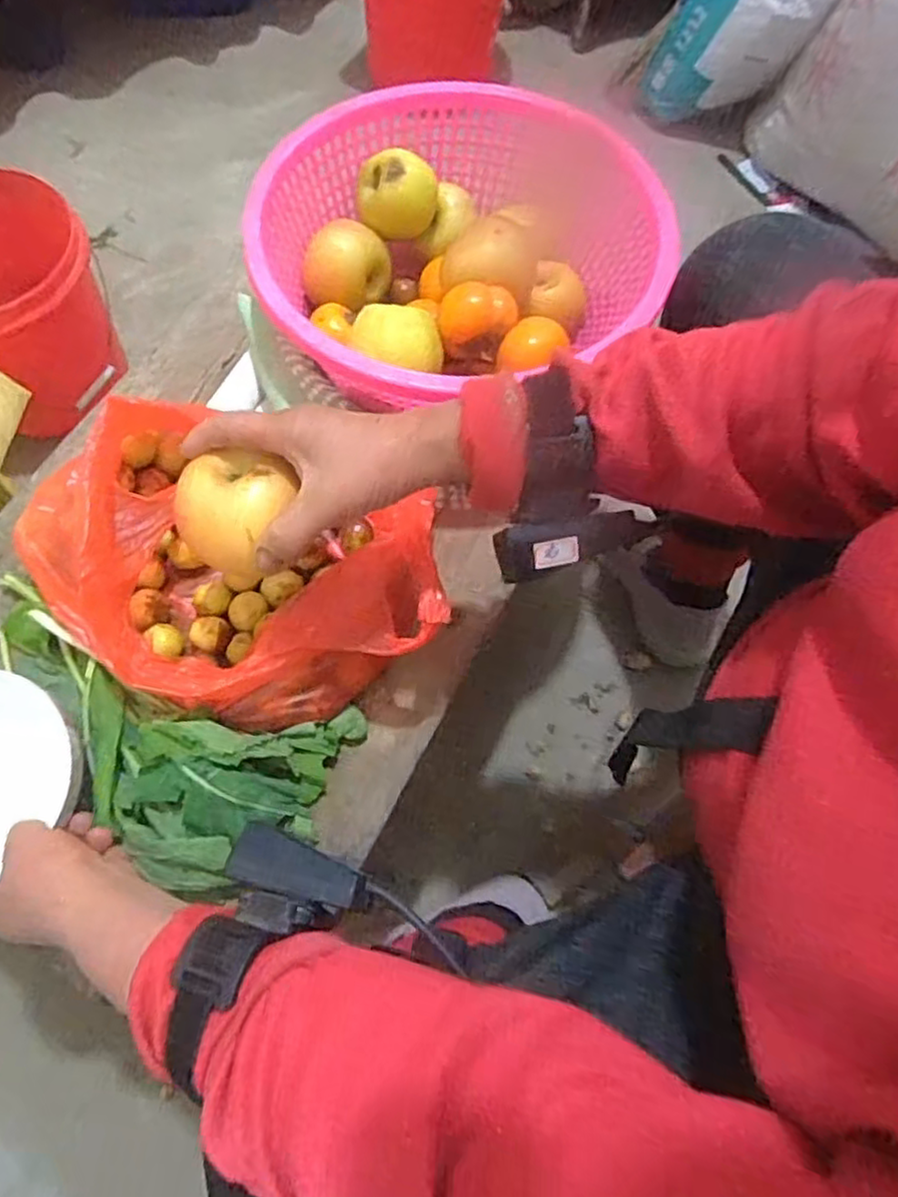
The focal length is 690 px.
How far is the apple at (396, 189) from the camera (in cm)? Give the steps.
Endpoints: (396, 147), (396, 242)
Physical size ≈ 7.9 cm
Size in pixels = 242 − 147 = 95 px
Depth = focal length × physical size ÷ size in pixels = 690 × 7.9 ÷ 95 = 57.4 cm
